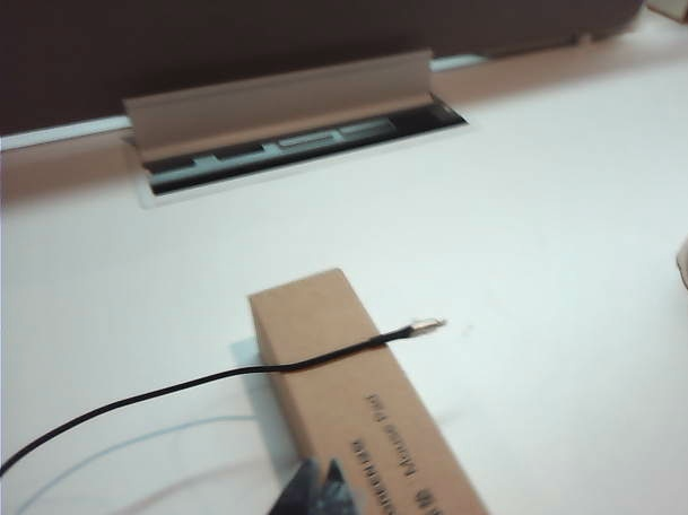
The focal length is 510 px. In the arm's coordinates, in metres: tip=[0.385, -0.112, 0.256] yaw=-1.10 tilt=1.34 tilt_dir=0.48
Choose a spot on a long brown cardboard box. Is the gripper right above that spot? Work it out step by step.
Long brown cardboard box: pixel (362, 419)
Going straight down, the gripper lands: below the image
Offset right in the image ≈ 0.003 m
Offset up in the image ≈ 0.108 m
Image right, in the arm's axes = (cos(yaw), sin(yaw)) = (cos(-1.10), sin(-1.10)) = (0.454, -0.891)
Image up, in the arm's axes = (-sin(yaw), cos(yaw)) = (0.891, 0.454)
Move = offset right × image right + offset up × image up = 0.003 × (0.454, -0.891) + 0.108 × (0.891, 0.454) = (0.098, 0.046) m
Goal = tip + move = (0.385, -0.112) + (0.098, 0.046) = (0.483, -0.066) m
Distance to move = √(0.098² + 0.046²) = 0.108 m
Lined up (within 0.02 m)? 0.108 ≥ 0.02, so no
